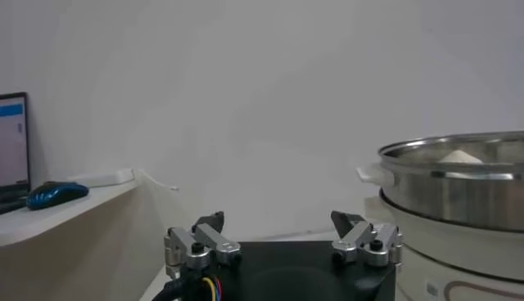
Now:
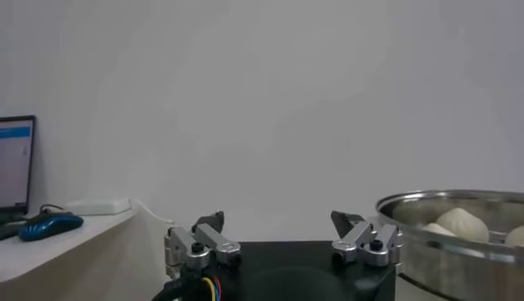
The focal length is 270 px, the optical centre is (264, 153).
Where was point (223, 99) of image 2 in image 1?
[217, 62]
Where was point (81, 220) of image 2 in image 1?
[86, 189]
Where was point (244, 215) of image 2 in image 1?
[246, 178]
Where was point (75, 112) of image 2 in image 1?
[67, 86]
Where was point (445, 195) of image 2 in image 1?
[445, 140]
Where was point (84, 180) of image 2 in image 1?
[84, 154]
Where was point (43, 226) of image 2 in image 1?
[50, 195]
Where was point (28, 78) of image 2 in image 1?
[12, 53]
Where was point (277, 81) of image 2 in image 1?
[271, 40]
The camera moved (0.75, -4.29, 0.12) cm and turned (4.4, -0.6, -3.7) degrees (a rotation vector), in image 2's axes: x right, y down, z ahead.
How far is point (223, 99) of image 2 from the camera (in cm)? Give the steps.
Same point in image 1: (217, 62)
Lens distortion: small
Corrected for the turn = (217, 62) rotated by (-4.4, 0.6, 3.7) degrees = (226, 82)
Shift in y = 82 − 99 = -17 px
Pixels from centre = 82 − 153 = -71 px
Depth = (focal length × move down − pixels from centre × move ahead) ÷ shift = (270 × (-4.29) − (-71) × 0.12) ÷ (-17) = (-1158.3 − (-8.52)) ÷ (-17) = -1149.78 ÷ (-17) = 67.6 cm
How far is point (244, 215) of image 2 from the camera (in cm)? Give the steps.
Same point in image 1: (246, 178)
Lens distortion: small
Corrected for the turn = (246, 178) rotated by (-4.4, 0.6, 3.7) degrees = (246, 198)
Shift in y = 198 − 215 = -17 px
Pixels from centre = 198 − 153 = 45 px
Depth = (focal length × move down − pixels from centre × move ahead) ÷ shift = (270 × (-4.29) − 45 × 0.12) ÷ (-17) = (-1158.3 − 5.4) ÷ (-17) = -1163.7 ÷ (-17) = 68.5 cm
